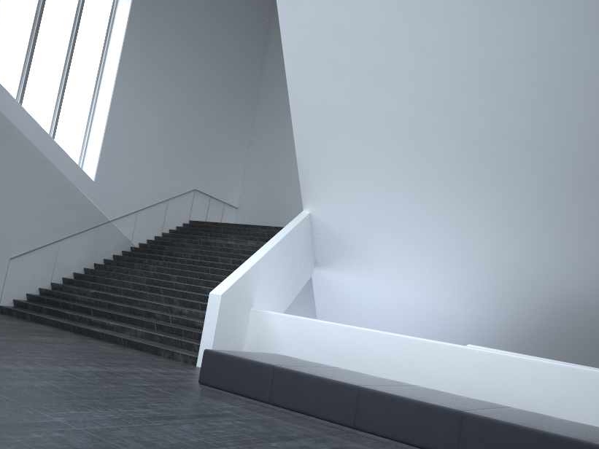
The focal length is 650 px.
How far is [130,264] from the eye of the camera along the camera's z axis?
17.7m

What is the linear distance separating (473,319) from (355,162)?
459 centimetres

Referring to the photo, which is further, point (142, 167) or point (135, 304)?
point (142, 167)

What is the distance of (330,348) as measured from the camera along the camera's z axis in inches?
456

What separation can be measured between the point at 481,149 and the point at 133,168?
37.0 ft

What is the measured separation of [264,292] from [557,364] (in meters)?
6.25

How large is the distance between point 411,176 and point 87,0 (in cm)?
1049

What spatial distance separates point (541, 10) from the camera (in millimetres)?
9079

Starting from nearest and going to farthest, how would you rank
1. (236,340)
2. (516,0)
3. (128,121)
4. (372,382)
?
(372,382), (516,0), (236,340), (128,121)

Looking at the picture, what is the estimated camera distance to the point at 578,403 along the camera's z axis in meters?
8.99

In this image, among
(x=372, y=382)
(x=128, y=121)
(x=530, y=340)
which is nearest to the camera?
(x=372, y=382)

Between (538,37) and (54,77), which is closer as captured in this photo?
(538,37)

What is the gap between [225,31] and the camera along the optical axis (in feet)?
76.4

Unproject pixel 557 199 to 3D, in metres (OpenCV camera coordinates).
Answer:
(4.41, -0.43, 11.05)

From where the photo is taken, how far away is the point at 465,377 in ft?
32.8

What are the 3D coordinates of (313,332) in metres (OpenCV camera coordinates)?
(0.25, 1.97, 11.86)

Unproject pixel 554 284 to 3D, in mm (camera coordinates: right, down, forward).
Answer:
(4883, 1154, 12440)

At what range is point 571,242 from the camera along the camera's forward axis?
1146cm

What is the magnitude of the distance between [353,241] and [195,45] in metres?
9.66

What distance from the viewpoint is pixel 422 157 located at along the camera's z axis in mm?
12644

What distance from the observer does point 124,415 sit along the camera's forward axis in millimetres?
6212

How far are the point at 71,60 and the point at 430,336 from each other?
39.0 feet
